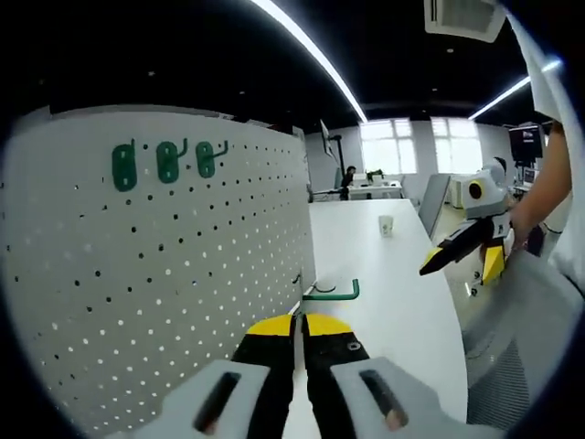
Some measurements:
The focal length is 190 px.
depth of point x=300, y=235
Tell me briefly.

It's 16.6 inches away.

I need to know: is point x=274, y=174 over 9 inches from the camera?

yes

Camera distance of point x=443, y=167? Tell me briefly.

Somewhere near 173.2 inches.

Roughly how much farther back than point x=163, y=186 is point x=380, y=253? Tell me briefly.

Approximately 18.1 inches.

Could you estimate how far point x=271, y=168 is from the camera? Tell me briefly.

Its depth is about 12.9 inches.

